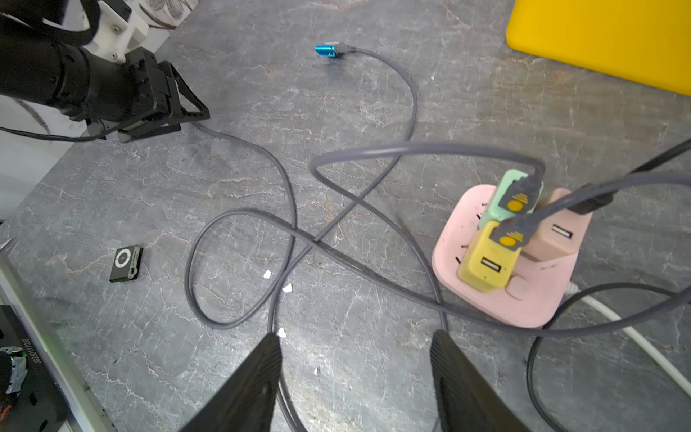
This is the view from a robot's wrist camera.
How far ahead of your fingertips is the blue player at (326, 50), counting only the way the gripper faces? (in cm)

34.3 centimeters

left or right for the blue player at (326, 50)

Left

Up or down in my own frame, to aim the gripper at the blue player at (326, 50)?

Up

